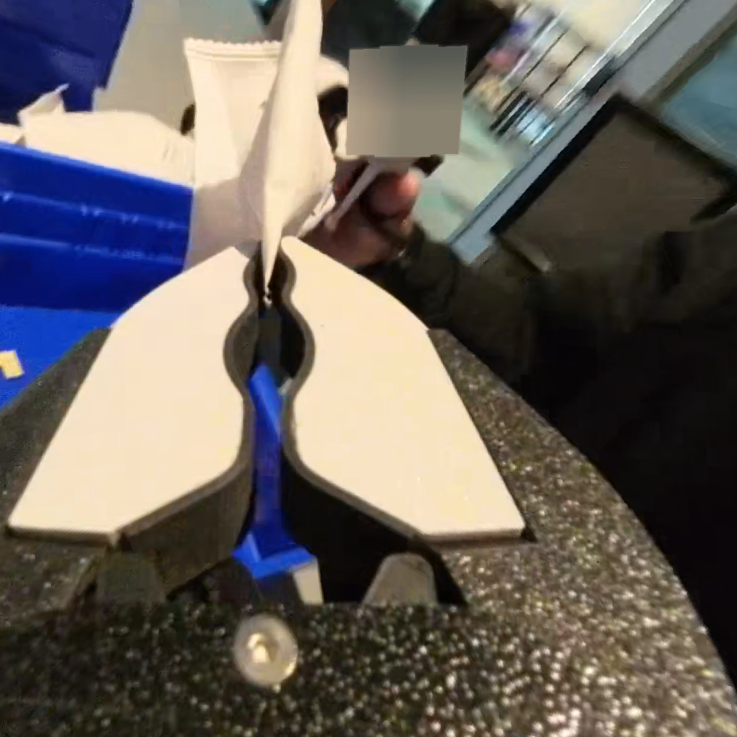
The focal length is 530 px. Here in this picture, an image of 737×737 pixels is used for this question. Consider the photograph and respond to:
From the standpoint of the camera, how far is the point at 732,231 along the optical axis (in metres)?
0.468

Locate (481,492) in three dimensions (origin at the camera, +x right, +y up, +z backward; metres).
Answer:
(0.013, -0.015, -0.075)

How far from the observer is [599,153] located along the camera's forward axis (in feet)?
3.100

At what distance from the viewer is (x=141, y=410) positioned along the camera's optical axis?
7.5cm

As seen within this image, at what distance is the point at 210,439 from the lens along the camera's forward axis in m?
0.074

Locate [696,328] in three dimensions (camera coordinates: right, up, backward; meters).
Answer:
(0.238, 0.038, -0.457)

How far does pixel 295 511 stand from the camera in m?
0.075

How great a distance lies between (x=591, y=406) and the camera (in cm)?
50.7

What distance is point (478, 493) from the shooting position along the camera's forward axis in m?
0.075

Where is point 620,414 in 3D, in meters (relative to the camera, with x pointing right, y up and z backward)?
(0.191, -0.028, -0.485)

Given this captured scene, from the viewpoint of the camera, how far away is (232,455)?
2.83 inches

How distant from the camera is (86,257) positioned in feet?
0.918
